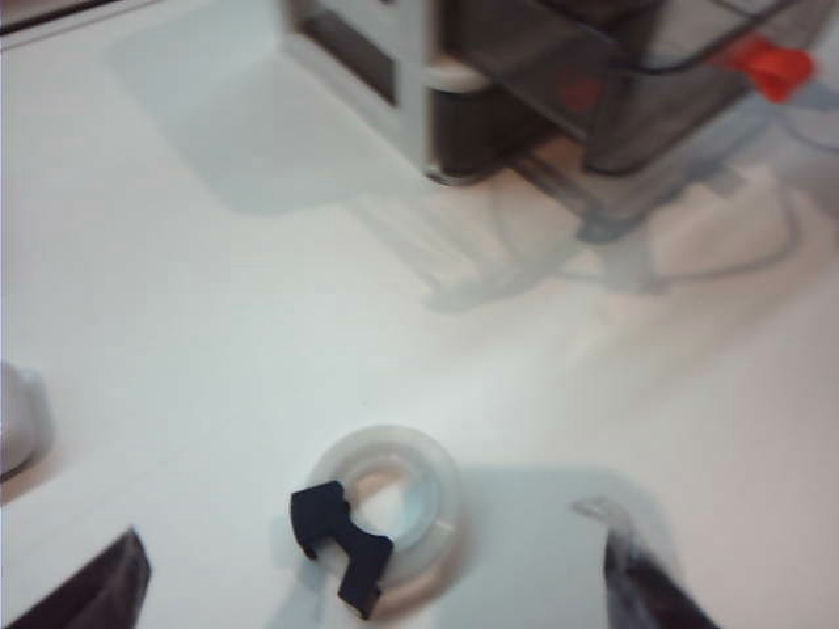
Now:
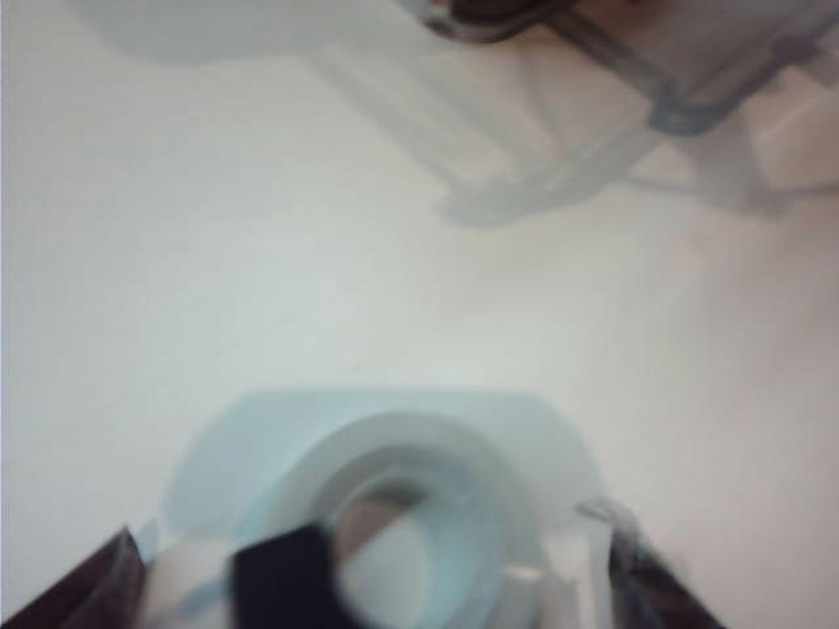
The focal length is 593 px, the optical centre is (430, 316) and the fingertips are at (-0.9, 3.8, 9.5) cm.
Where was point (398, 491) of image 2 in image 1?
[387, 470]
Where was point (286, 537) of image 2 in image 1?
[319, 487]
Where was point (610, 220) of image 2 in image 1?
[540, 304]
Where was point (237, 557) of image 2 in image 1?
[294, 494]
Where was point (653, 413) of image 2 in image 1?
[557, 429]
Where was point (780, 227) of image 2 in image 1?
[665, 303]
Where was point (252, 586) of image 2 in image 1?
[302, 509]
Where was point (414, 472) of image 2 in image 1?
[394, 459]
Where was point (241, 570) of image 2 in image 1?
[296, 501]
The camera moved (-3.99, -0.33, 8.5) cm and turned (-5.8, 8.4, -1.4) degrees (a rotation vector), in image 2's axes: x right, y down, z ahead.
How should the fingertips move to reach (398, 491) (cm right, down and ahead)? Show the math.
Match in image 1: (387, 470)
Lens distortion: small
Without the rotation = (387, 470) rotated by (5.8, -8.4, 1.4) degrees = (297, 408)
Parallax in x = 297 − 398 = -101 px
Pixels from centre = 297 − 430 = -133 px
Depth = (focal length × move right − pixels from centre × move ahead) / parallax = (593 × (-3.99) − (-133) × 8.5) / (-101) = (-2366.07 − (-1130.5)) / (-101) = -1235.57 / (-101) = 12.2 cm
Right of the camera = (x − centre x) × depth / focal length = (398 − 430) × 12.2 / 593 = -0.7 cm
Down from the camera = (y − centre y) × depth / focal length = (491 − 316) × 12.2 / 593 = 3.6 cm
From the fingertips = (right, down, depth) − fingertips = (-0.7, 3.6, 12.2) − (-0.9, 3.8, 9.5) = (0.2, -0.2, 2.7) cm
Between the fingers? no
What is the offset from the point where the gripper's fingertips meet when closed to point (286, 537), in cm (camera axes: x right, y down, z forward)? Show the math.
Match in image 1: (319, 487)
Lens distortion: small
Without the rotation = (319, 487) rotated by (5.8, -8.4, 1.4) degrees = (226, 425)
Parallax in y = 425 − 537 = -112 px
Pixels from centre = 425 − 316 = 109 px
Depth = (focal length × move down − pixels from centre × move ahead) / parallax = (593 × (-0.33) − 109 × 8.5) / (-112) = (-195.69 − 926.5) / (-112) = -1122.19 / (-112) = 10.0 cm
Right of the camera = (x − centre x) × depth / focal length = (286 − 430) × 10.0 / 593 = -2.4 cm
Down from the camera = (y − centre y) × depth / focal length = (537 − 316) × 10.0 / 593 = 3.7 cm
From the fingertips = (right, down, depth) − fingertips = (-2.4, 3.7, 10.0) − (-0.9, 3.8, 9.5) = (-1.5, -0.1, 0.5) cm
Between the fingers? yes
